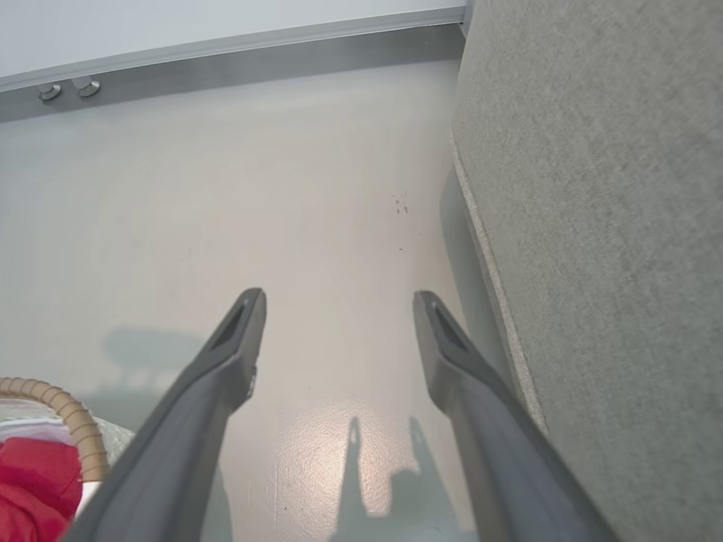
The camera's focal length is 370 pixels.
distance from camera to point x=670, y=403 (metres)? 0.116 m.
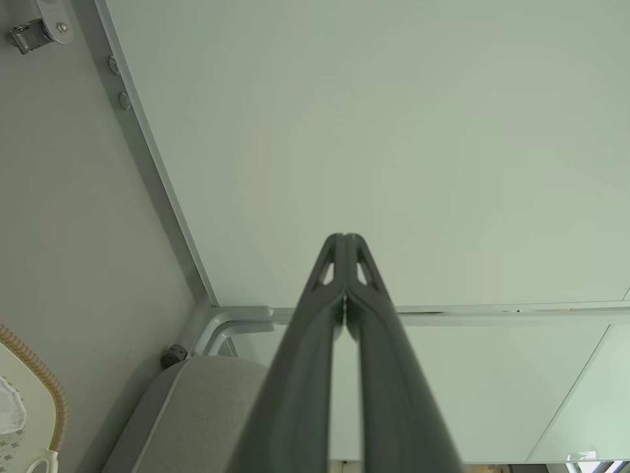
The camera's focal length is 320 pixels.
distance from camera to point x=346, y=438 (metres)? 1.340 m.
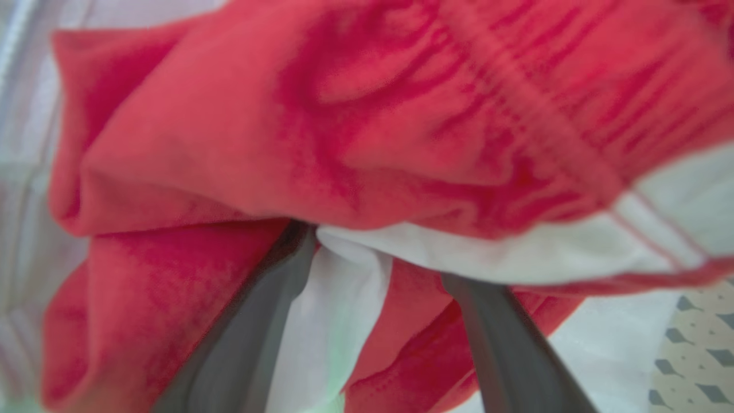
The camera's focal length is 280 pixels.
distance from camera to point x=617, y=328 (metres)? 0.120 m.
